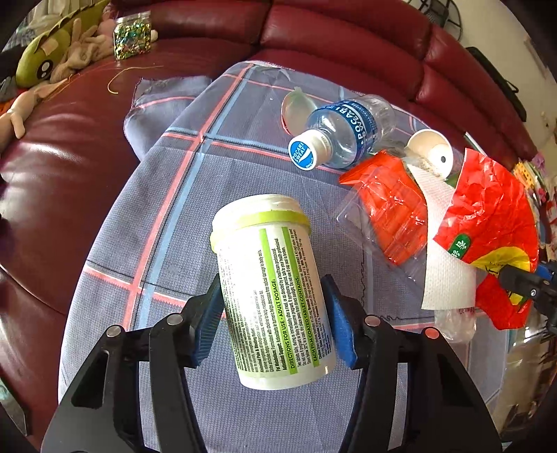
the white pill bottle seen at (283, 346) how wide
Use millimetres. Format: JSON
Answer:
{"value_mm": 46}
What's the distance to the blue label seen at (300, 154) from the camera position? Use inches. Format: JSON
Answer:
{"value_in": 7}
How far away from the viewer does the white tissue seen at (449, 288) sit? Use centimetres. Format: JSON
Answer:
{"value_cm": 12}
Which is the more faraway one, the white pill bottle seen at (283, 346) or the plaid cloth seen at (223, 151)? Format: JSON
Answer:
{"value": "plaid cloth"}
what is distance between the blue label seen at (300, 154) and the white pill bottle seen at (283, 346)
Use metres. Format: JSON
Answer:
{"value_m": 0.14}
